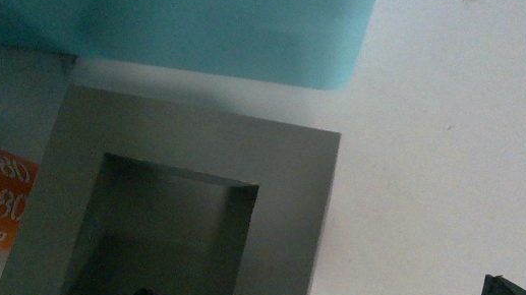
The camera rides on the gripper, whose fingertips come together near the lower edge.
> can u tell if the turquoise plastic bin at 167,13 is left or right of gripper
It's left for the turquoise plastic bin at 167,13.
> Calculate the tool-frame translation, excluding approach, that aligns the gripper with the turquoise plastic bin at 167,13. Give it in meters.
It's 0.048 m to the left and 0.054 m up.
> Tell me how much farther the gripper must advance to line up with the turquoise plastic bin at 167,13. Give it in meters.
Roughly 0.096 m.
